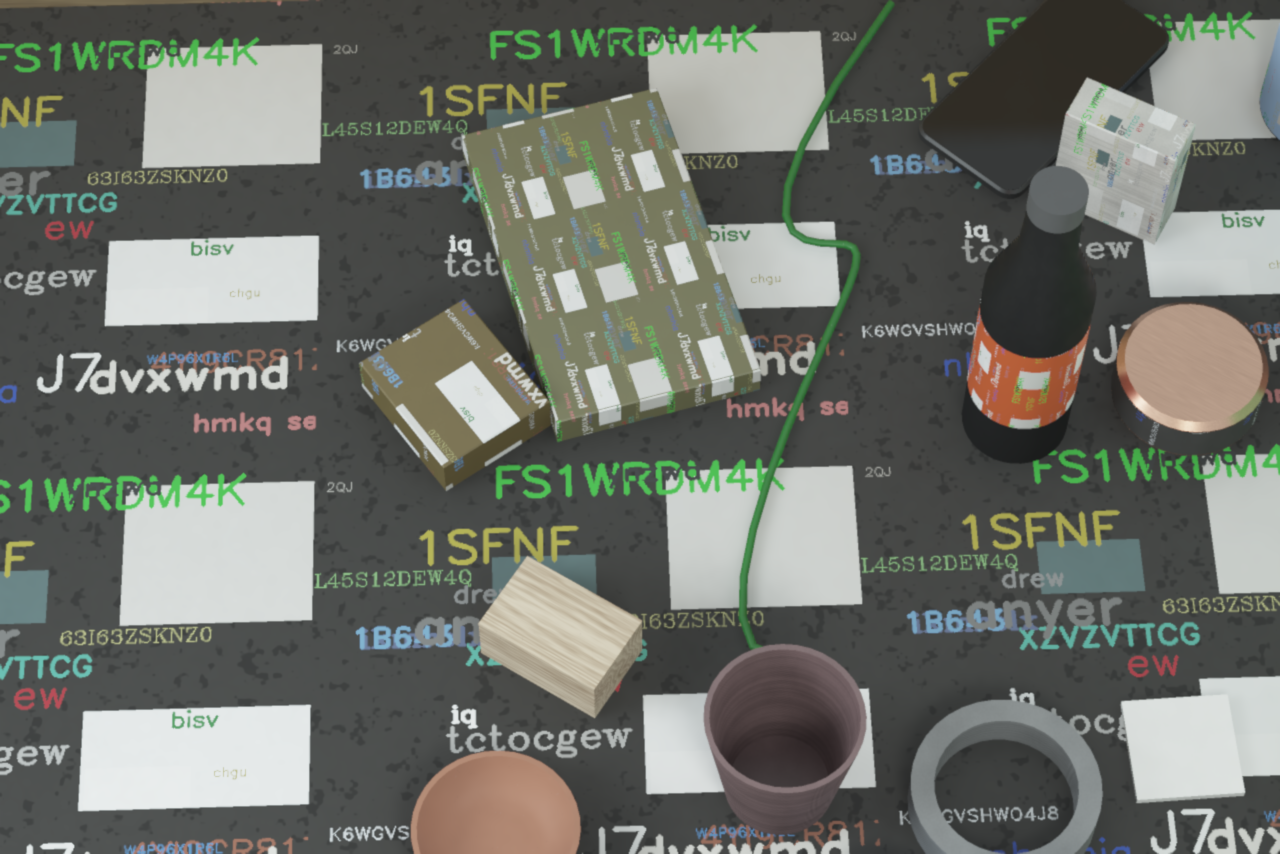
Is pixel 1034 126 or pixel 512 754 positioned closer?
pixel 512 754

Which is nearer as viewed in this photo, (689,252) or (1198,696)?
(1198,696)

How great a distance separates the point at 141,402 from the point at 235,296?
86mm

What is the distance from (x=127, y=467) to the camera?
6.151 feet

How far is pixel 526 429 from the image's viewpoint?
6.143 feet

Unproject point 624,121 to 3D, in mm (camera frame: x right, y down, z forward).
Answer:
(-9, -180, 1965)

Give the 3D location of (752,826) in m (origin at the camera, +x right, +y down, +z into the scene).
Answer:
(0.059, 0.211, 1.763)

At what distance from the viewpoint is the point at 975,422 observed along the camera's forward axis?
1863mm

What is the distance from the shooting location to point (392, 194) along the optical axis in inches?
77.41

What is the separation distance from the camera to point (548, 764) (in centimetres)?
178.5

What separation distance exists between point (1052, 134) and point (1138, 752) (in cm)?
39.8

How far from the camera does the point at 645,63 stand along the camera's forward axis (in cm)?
201.3

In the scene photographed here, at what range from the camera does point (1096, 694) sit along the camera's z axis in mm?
1806

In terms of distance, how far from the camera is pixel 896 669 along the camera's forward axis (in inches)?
71.38

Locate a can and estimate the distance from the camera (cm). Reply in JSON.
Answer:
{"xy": [1189, 378], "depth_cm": 186.4}

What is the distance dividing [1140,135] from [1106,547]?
23.4cm

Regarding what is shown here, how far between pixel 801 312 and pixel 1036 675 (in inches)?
10.30

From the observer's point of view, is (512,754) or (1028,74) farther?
(1028,74)
